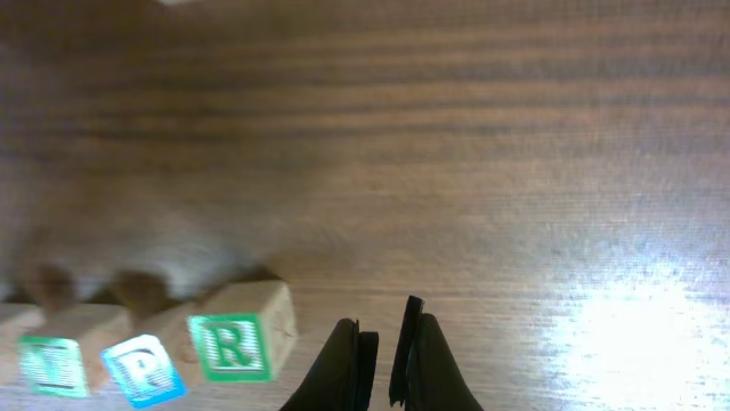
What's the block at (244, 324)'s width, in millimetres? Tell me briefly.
To fit around the block at (244, 324), the fingers should spread 43 millimetres.
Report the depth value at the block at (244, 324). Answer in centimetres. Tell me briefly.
The block at (244, 324) has a depth from the camera of 14.3 centimetres.
